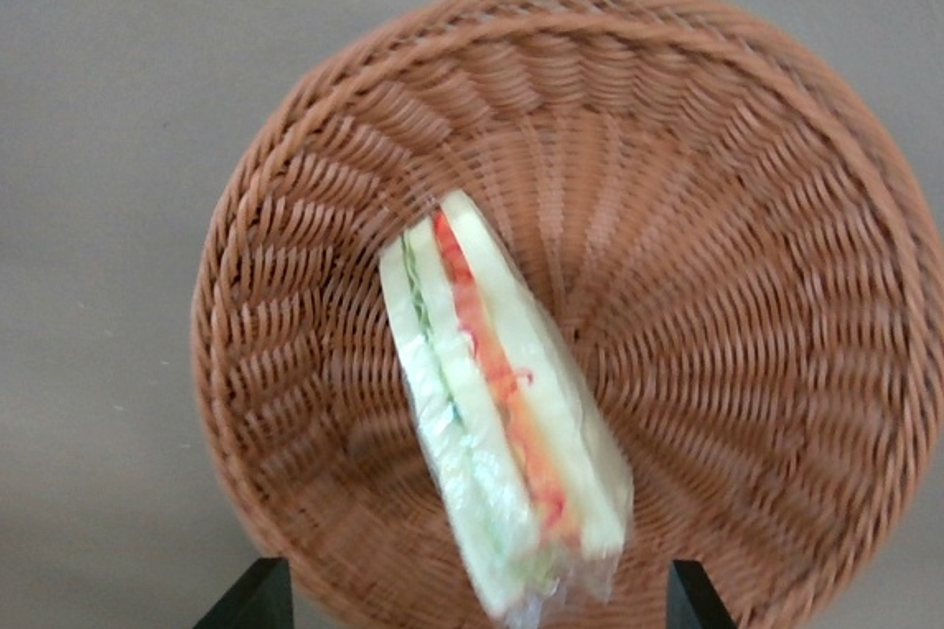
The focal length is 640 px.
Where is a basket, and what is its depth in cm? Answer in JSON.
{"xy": [742, 290], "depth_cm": 27.4}
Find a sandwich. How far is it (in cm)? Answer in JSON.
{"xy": [496, 438], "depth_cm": 20.4}
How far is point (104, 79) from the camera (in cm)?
27.0
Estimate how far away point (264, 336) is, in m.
0.26
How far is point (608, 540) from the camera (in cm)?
18.6
